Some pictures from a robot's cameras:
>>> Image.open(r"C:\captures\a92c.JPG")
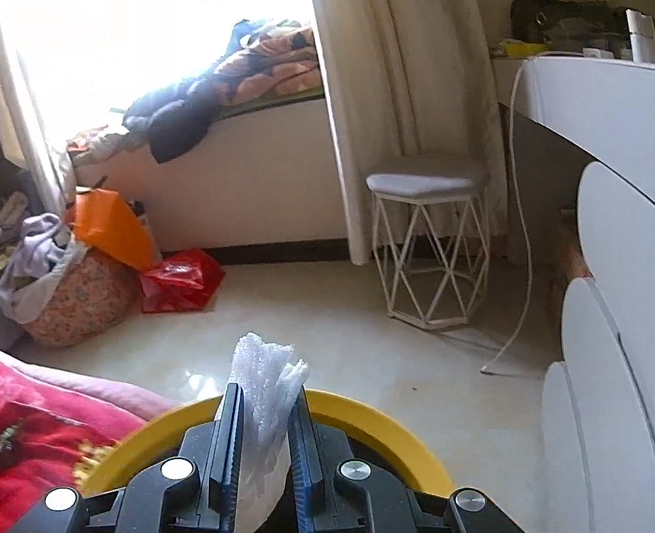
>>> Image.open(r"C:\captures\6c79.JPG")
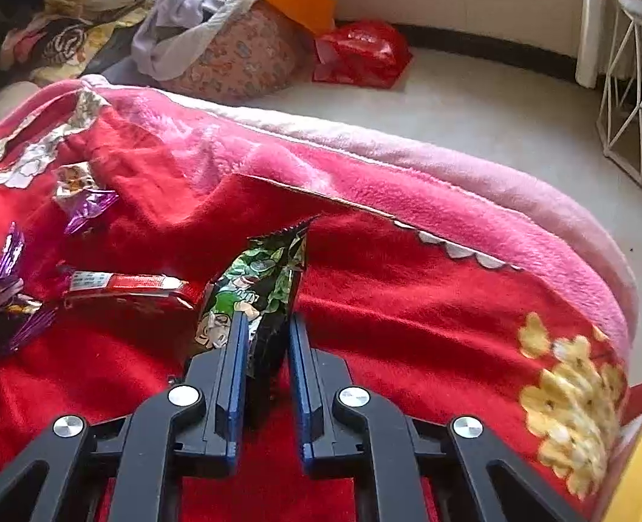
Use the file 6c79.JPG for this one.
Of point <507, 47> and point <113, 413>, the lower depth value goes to point <113, 413>.
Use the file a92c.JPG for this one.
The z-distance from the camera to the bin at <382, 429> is 0.8 feet.
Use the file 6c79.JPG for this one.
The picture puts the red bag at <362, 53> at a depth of 3.6 feet.
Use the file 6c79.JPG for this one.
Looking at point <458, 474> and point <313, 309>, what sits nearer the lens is point <458, 474>.
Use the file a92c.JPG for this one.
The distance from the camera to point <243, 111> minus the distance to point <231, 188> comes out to -0.6 feet.
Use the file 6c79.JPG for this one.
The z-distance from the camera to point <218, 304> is 0.4 feet.
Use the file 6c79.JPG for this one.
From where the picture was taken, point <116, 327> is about 0.5 feet away.
